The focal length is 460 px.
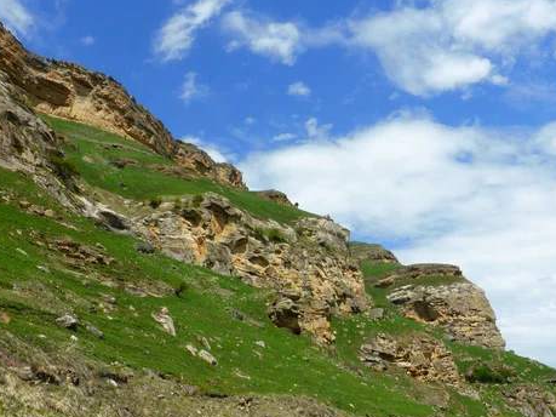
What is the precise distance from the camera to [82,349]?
24.2m

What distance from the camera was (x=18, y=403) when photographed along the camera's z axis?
17296 mm

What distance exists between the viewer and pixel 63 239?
4125 cm

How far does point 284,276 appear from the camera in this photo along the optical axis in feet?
258

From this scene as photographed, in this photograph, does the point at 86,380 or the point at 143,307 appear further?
the point at 143,307

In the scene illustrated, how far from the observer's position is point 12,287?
2648cm

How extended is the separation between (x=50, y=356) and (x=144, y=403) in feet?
17.1

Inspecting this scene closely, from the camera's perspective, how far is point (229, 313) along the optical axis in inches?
2039

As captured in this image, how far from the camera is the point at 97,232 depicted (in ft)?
165

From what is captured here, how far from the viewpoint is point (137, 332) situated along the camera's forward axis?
32.1 m

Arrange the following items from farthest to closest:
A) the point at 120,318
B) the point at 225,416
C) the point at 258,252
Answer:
1. the point at 258,252
2. the point at 120,318
3. the point at 225,416

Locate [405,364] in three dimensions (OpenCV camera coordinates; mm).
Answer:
(20008, 24507, 70586)

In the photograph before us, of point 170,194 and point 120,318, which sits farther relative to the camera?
point 170,194

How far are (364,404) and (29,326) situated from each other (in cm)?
3093

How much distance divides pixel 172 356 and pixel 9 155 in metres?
31.6

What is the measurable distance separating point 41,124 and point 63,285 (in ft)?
134

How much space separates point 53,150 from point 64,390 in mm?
50864

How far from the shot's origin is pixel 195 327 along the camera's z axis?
134 ft

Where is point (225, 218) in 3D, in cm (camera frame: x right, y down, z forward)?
(-855, 179, 7634)

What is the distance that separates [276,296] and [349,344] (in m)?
17.6

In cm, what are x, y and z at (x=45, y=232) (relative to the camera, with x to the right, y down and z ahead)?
(-2018, 211, 4064)

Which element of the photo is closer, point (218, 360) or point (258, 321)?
point (218, 360)

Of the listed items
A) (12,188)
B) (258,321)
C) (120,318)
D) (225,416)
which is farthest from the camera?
(258,321)
